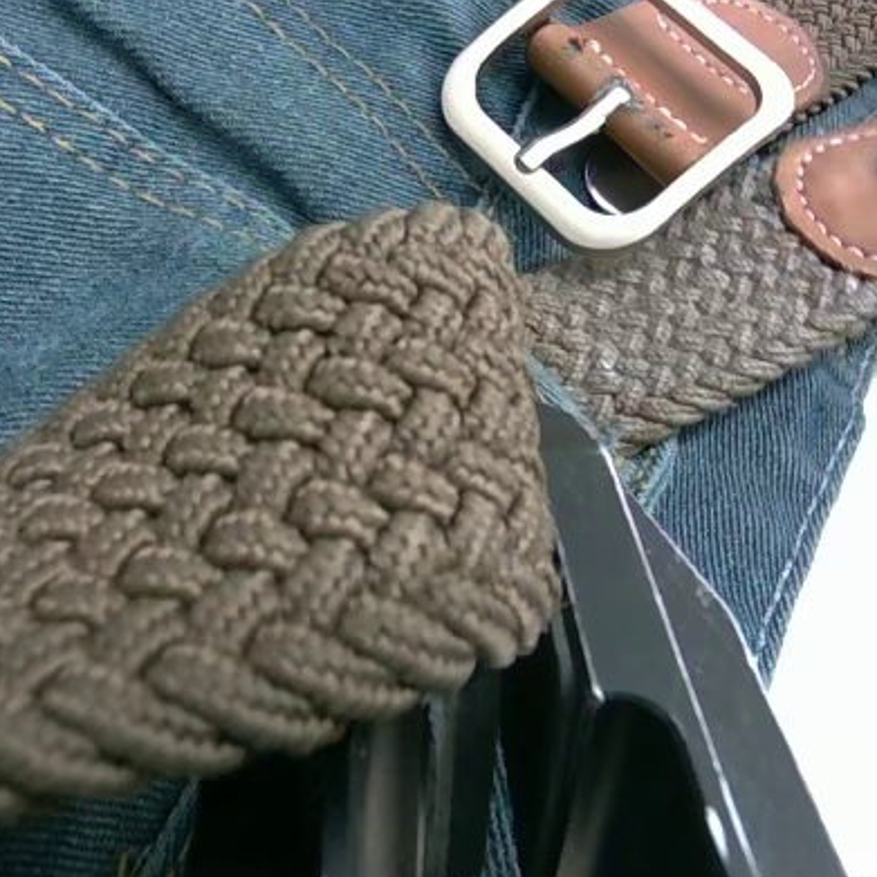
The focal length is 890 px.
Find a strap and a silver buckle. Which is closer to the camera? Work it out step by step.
Strap: pixel (274, 532), depth ~ 5.5 cm
Silver buckle: pixel (588, 229), depth ~ 11.6 cm
Comparison: 5.5 < 11.6
Answer: strap
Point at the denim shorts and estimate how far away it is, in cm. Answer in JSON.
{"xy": [1, 95], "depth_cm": 10.7}
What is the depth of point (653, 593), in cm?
6.3
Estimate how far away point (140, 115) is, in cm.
11.2
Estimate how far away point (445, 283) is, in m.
0.068
